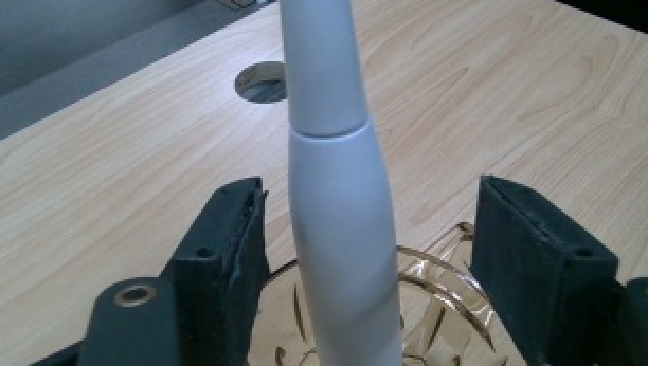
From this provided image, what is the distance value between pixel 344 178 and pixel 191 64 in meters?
0.309

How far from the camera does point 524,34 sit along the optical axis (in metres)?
0.371

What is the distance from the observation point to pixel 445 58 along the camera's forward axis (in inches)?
13.89

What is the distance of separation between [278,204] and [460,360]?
0.481 ft

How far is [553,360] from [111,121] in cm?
31.3

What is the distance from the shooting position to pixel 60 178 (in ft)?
0.931

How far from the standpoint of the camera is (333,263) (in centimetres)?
9.0

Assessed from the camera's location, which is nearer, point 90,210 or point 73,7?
point 90,210

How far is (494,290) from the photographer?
9.0 cm

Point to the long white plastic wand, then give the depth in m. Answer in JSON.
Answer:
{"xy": [337, 208], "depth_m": 0.085}

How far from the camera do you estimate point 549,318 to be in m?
0.073

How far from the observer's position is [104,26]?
1.540 m

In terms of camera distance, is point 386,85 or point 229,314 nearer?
point 229,314

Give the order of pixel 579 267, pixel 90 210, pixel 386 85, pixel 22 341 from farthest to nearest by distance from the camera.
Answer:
pixel 386 85, pixel 90 210, pixel 22 341, pixel 579 267

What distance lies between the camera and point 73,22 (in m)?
1.558

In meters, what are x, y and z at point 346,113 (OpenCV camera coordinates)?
(0.004, -0.012, 0.080)

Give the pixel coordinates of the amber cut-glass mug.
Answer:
(445, 290)

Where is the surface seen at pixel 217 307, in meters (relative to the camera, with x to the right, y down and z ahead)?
(-0.017, 0.019, 0.071)

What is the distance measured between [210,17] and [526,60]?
4.591 feet
